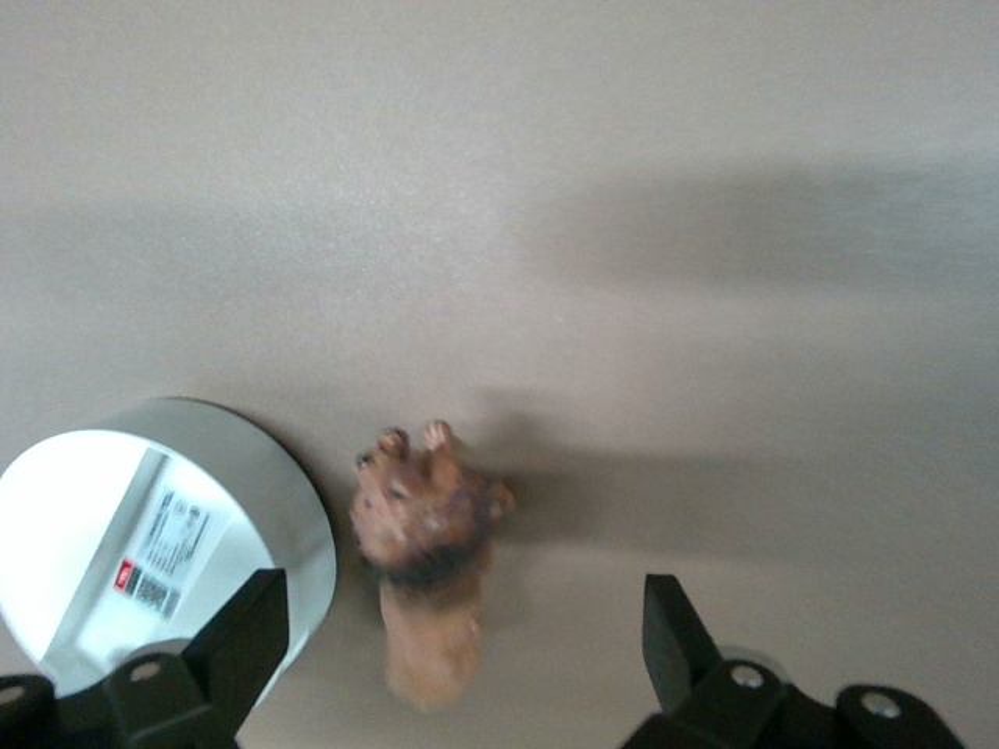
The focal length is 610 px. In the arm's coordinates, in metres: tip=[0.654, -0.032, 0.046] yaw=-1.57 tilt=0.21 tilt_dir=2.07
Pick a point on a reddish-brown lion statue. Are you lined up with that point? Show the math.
Reddish-brown lion statue: at (423, 564)
Going straight down, the gripper lands at: (466, 609)
Error right in the picture ≈ -0.005 m
Error up in the picture ≈ 0.023 m
Picture right, in the arm's axes = (cos(yaw), sin(yaw)) = (cos(-1.57), sin(-1.57)) = (0.001, -1.000)
Picture up, in the arm's axes = (-sin(yaw), cos(yaw)) = (1.000, 0.001)
Move = error right · picture right + error up · picture up = -0.005 · (0.001, -1.000) + 0.023 · (1.000, 0.001) = (0.023, 0.005) m
Goal = tip + move = (0.654, -0.032) + (0.023, 0.005) = (0.677, -0.027) m
Distance to move = √(0.023² + 0.005²) = 0.024 m
Lined up (within 0.02 m)? 0.024 ≥ 0.02, so no
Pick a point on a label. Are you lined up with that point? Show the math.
Label: at (158, 546)
Going straight down, the gripper lands at: (466, 609)
Error right in the picture ≈ -0.114 m
Error up in the picture ≈ 0.000 m
Picture right, in the arm's axes = (cos(yaw), sin(yaw)) = (cos(-1.57), sin(-1.57)) = (0.001, -1.000)
Picture up, in the arm's axes = (-sin(yaw), cos(yaw)) = (1.000, 0.001)
Move = error right · picture right + error up · picture up = -0.114 · (0.001, -1.000) + 0.000 · (1.000, 0.001) = (0.000, 0.114) m
Goal = tip + move = (0.654, -0.032) + (0.000, 0.114) = (0.654, 0.082) m
Distance to move = √(0.000² + 0.114²) = 0.114 m
Lined up (within 0.02 m)? 0.114 ≥ 0.02, so no
